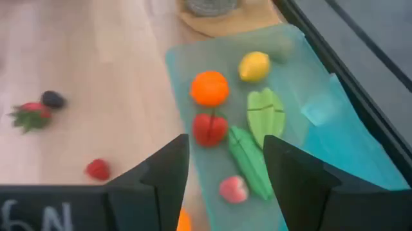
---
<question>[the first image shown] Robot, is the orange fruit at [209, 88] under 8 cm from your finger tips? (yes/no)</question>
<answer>No</answer>
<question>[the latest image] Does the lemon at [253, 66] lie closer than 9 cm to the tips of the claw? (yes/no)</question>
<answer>No</answer>
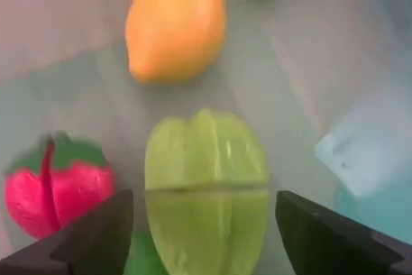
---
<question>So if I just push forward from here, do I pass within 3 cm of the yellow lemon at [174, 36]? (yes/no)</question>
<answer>No</answer>
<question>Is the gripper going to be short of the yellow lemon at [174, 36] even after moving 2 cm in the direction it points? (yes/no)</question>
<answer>Yes</answer>
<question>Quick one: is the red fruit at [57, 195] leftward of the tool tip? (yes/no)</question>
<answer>Yes</answer>
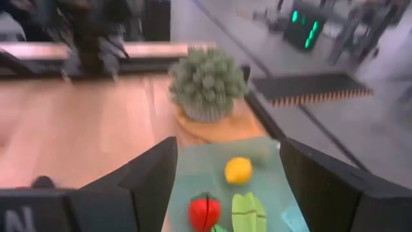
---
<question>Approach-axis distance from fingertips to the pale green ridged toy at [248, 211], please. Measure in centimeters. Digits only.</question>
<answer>12.0</answer>
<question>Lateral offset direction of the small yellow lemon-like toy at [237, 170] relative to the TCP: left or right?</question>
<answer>right</answer>
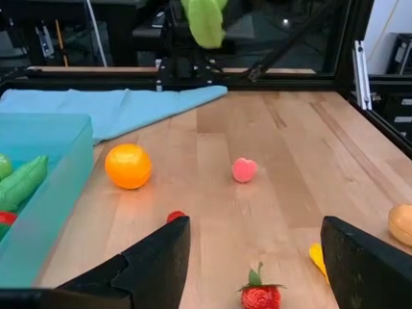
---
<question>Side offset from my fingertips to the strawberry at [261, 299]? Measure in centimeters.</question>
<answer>right: 1.5</answer>
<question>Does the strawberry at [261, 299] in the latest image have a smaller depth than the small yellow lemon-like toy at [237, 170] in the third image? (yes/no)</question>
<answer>Yes</answer>
